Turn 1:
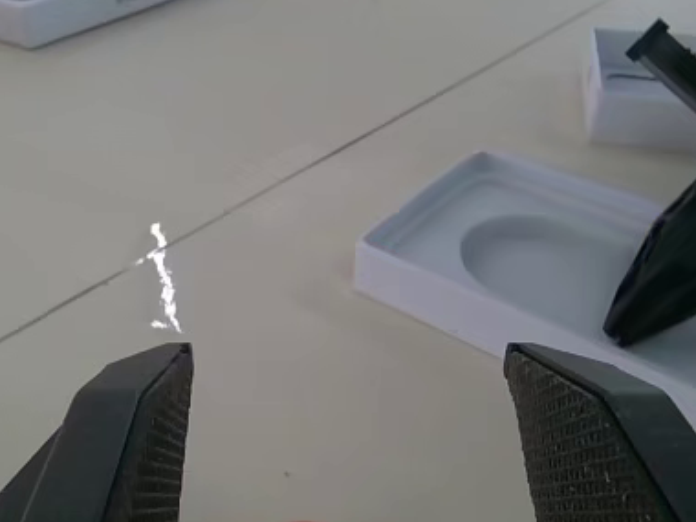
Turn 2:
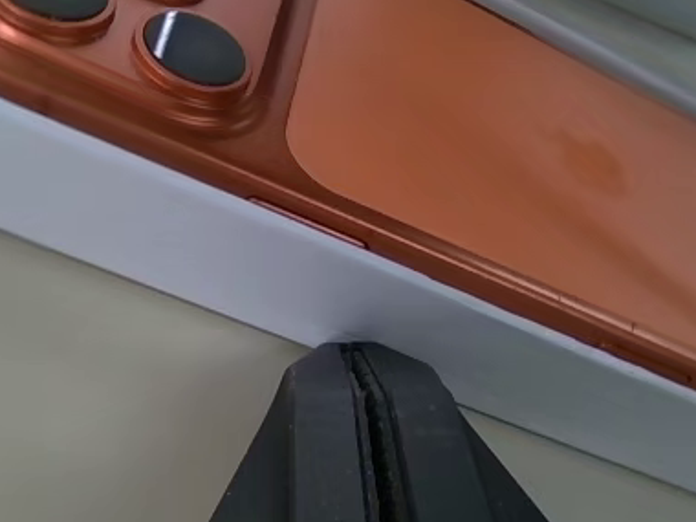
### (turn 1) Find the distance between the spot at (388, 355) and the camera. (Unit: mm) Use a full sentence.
The distance between the lens and the spot at (388, 355) is 239 millimetres.

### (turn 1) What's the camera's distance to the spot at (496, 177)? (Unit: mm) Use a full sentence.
Relative to the camera, the spot at (496, 177) sits at a depth of 329 millimetres.

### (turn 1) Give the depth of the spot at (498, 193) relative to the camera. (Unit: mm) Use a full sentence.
Along the camera's viewing axis, the spot at (498, 193) is 323 millimetres out.

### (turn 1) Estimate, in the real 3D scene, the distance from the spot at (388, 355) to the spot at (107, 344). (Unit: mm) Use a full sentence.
The real-world distance between the spot at (388, 355) and the spot at (107, 344) is approximately 96 millimetres.

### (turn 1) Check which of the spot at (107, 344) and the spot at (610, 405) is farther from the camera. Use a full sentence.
Of the spot at (107, 344) and the spot at (610, 405), the one farther from the camera is the spot at (107, 344).

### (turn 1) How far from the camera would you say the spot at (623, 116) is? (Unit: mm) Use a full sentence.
The spot at (623, 116) appears at a camera distance of 361 millimetres.

